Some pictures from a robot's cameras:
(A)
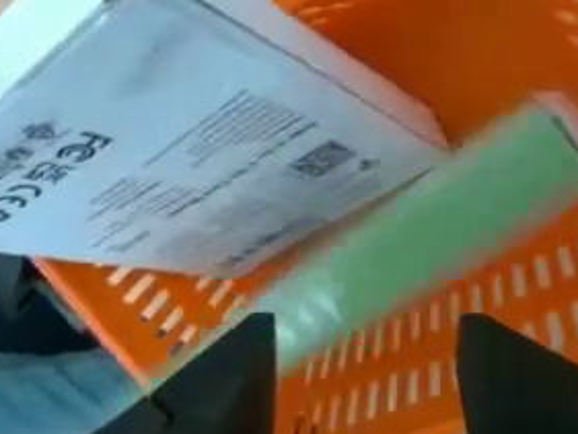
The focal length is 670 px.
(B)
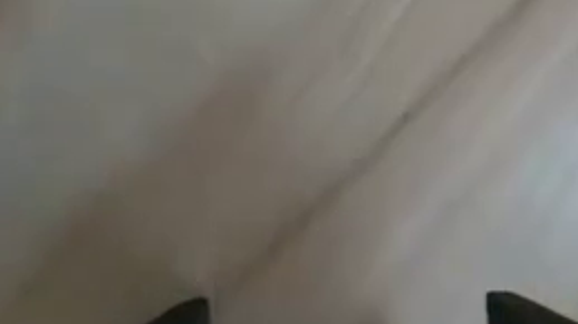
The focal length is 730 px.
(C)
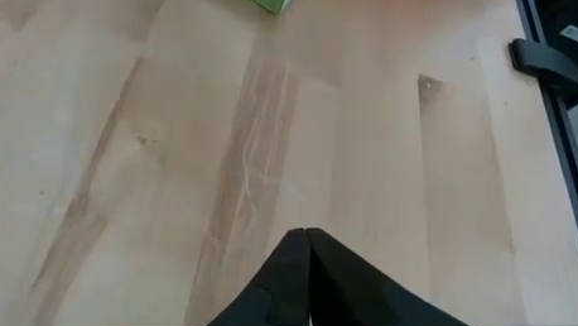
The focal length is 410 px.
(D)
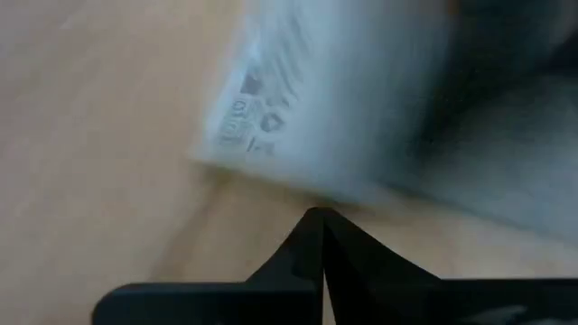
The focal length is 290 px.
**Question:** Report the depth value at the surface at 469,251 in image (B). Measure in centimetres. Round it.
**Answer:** 12

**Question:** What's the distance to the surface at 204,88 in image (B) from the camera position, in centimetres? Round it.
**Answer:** 9

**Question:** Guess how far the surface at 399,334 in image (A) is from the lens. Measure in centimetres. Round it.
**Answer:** 20

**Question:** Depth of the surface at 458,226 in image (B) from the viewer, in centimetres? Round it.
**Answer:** 11

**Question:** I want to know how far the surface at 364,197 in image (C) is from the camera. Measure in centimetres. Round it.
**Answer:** 18

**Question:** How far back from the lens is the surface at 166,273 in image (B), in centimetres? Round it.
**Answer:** 10

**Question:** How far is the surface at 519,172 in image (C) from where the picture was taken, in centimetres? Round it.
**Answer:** 22

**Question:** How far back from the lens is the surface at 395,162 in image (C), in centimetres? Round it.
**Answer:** 20

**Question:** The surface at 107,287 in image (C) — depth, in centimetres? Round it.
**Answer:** 13

